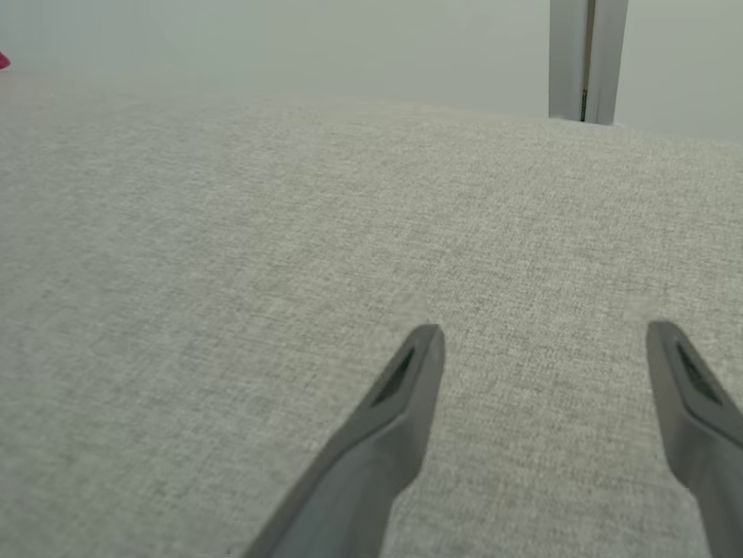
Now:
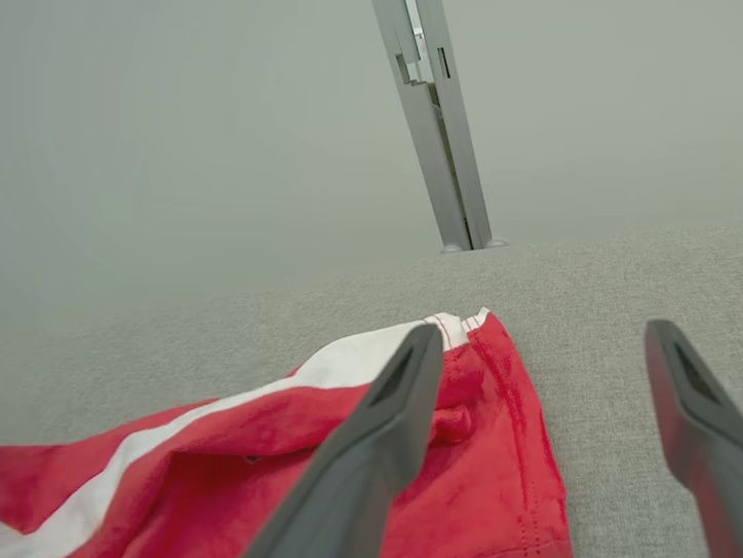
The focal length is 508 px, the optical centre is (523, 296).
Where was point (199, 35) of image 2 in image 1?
out of view
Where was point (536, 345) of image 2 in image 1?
out of view
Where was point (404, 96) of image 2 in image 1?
out of view
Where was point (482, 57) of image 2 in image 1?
out of view
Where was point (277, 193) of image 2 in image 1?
out of view
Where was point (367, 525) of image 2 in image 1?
on the gripper
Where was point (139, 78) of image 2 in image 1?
out of view
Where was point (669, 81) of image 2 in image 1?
out of view
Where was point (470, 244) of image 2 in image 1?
[582, 123]
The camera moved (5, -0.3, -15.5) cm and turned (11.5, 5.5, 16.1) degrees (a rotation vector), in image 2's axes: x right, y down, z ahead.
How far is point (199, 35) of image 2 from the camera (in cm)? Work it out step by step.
Same point in image 1: out of view, so can't triangulate
Estimated depth: about 62.4 cm
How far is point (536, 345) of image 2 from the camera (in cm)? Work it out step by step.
Same point in image 1: out of view, so can't triangulate
Estimated depth: about 29.3 cm
